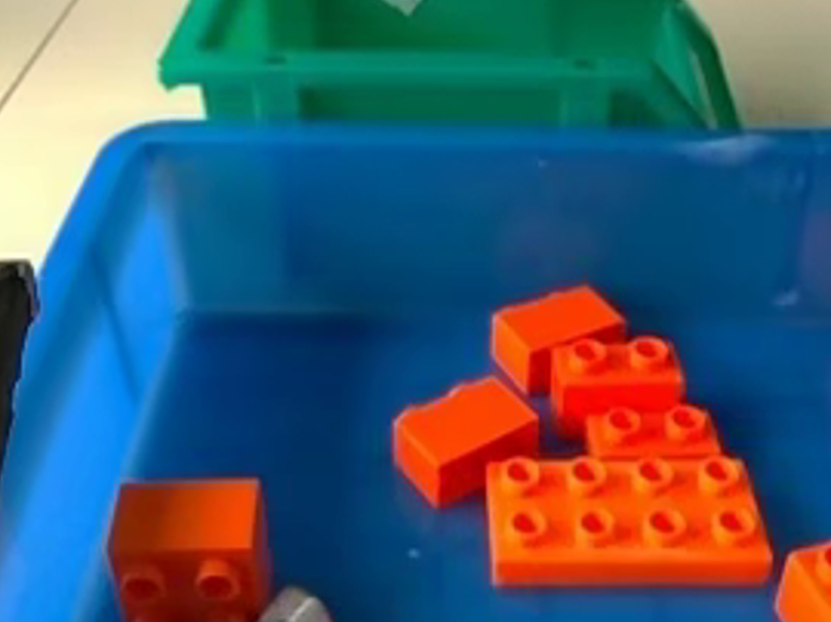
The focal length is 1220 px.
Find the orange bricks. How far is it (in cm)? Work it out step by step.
Pixel: (626, 515)
Endpoints: (487, 523), (758, 523)
Span in the image = 758 - 487 = 271 px
Physical span: about 5.8 cm
Depth = focal length * physical span / span in the image = 1220 * 5.8 / 271 = 26.1 cm
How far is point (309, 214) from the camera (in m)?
0.334
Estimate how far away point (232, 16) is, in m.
0.377
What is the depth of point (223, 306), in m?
0.349
